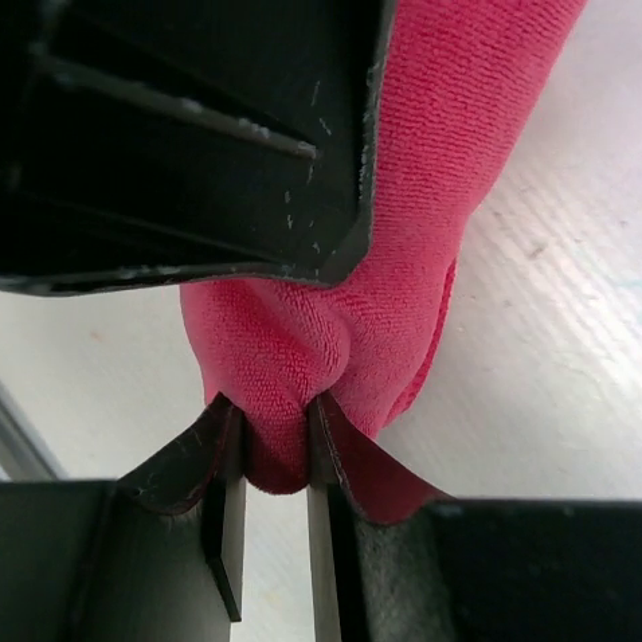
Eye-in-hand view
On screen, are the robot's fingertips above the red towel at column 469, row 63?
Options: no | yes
no

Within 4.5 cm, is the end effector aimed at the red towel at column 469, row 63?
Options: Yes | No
No

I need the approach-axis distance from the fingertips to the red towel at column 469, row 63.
2.9 cm

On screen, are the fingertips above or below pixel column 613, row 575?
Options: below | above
above

